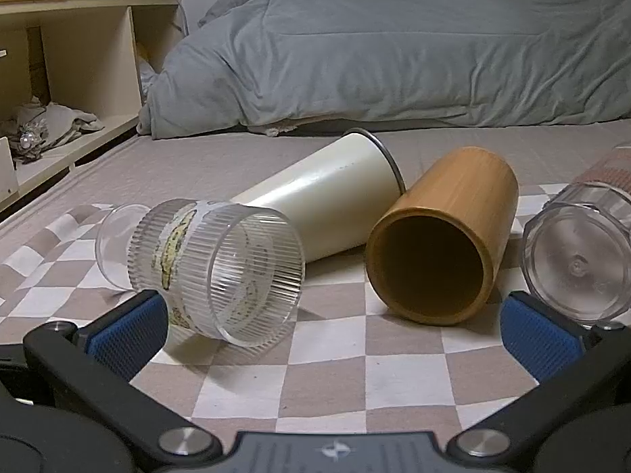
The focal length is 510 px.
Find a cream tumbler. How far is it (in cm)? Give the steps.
Position in the image: (320, 190)
Opposite edges: (300, 159), (350, 249)
Size in the image = √((350 - 300)² + (249 - 159)²) = 103 px
Physical size ≈ 7.0 cm
Depth = focal length × physical size / size in the image = 510 × 7.0 / 103 = 34.7 cm
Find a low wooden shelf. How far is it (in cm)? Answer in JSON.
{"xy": [90, 72], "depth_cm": 107.0}
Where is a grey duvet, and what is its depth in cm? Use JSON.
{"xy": [470, 40], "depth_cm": 99.8}
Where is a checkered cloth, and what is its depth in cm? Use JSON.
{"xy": [336, 367], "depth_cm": 24.2}
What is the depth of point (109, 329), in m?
0.107
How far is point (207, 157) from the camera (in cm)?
86.2
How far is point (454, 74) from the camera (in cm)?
98.2
